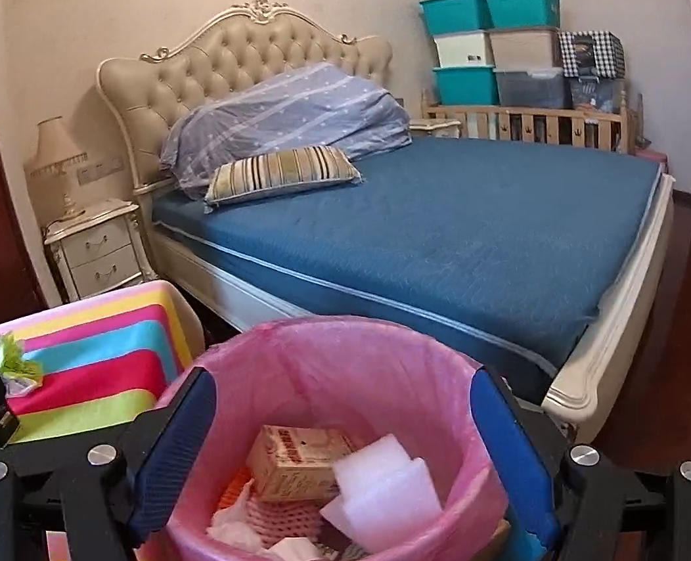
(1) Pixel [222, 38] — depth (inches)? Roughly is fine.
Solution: 76
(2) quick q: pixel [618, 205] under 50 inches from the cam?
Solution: Yes.
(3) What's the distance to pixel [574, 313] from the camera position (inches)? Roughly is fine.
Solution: 24
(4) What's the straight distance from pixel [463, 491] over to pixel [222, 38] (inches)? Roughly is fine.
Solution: 95
